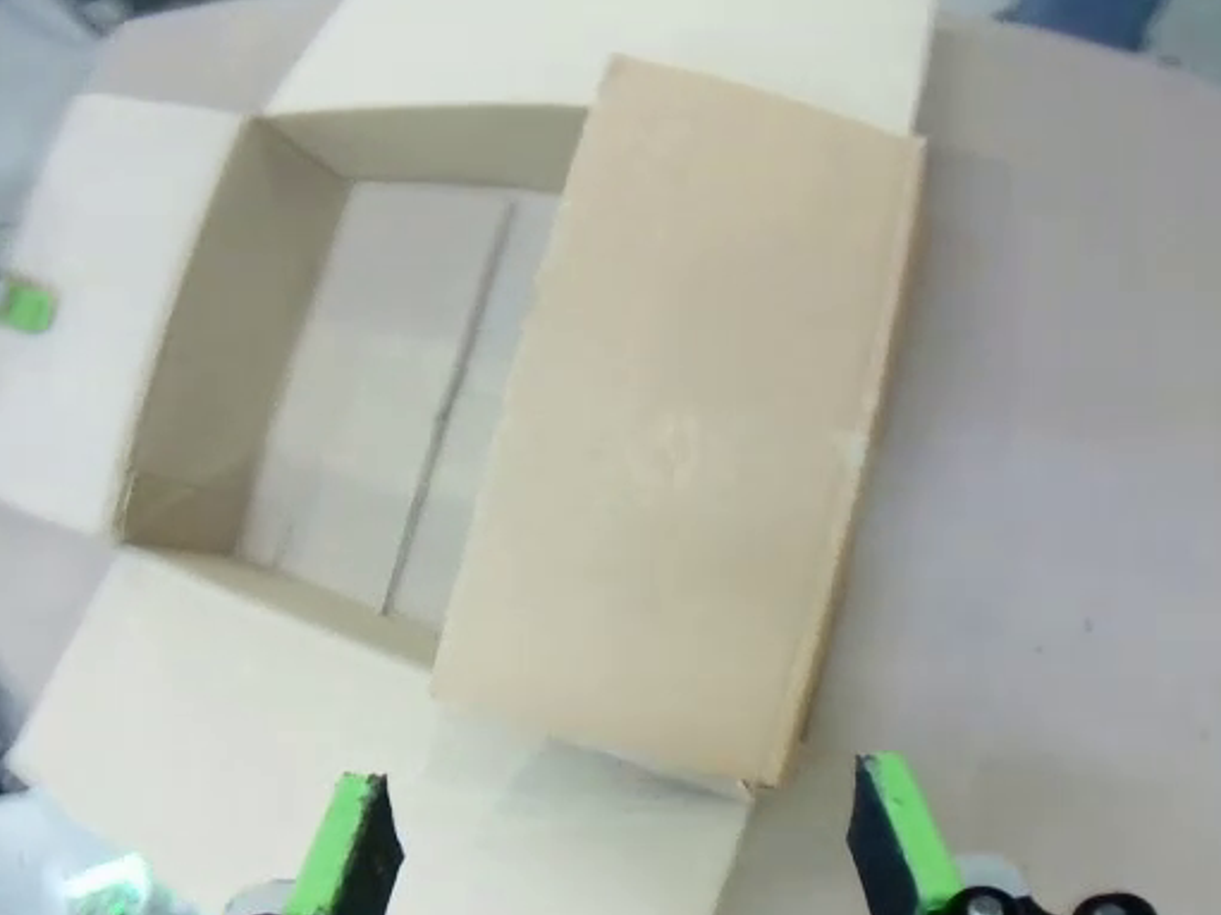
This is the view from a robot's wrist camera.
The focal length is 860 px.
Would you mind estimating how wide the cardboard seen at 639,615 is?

Approximately 124 millimetres.

